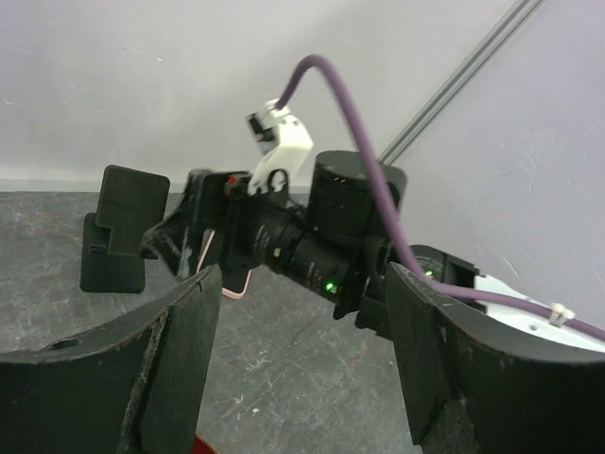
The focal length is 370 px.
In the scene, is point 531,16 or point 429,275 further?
point 531,16

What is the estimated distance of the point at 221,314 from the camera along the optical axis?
19.72 inches

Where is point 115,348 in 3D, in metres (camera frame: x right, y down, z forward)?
(-0.037, 0.023, 0.071)

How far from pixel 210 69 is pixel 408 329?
47.6 cm

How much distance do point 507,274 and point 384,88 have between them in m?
0.443

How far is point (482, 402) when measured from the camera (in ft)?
0.230

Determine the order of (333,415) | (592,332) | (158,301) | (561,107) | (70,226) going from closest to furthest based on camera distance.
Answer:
(158,301)
(592,332)
(70,226)
(333,415)
(561,107)

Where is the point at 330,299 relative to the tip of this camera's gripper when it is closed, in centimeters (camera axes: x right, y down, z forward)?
(1.9, 3.8, 14.5)

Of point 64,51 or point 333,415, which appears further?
point 333,415

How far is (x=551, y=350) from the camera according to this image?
0.067 meters

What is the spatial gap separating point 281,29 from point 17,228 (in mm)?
409

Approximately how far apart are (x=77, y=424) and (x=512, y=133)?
2.692ft

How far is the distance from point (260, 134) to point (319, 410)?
1.209 feet

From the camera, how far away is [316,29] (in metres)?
0.524

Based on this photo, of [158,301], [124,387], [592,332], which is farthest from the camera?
[592,332]

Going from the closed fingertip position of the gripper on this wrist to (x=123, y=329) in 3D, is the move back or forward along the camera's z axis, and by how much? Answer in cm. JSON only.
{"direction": "back", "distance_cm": 6.5}

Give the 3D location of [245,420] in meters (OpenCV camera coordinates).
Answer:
(-0.073, 0.223, 0.428)

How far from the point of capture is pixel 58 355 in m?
0.064

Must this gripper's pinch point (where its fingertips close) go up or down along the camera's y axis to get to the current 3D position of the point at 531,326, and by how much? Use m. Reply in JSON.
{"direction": "down", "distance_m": 0.050}

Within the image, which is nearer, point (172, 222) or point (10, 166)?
point (172, 222)

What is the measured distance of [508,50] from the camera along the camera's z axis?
715 millimetres

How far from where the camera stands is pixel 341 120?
724mm

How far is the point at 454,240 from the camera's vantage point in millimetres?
814

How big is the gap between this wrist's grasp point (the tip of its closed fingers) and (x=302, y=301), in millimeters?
460

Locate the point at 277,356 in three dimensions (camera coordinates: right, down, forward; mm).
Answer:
(-42, 175, 507)

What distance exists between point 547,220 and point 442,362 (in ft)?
2.385

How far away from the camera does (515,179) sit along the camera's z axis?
720 mm
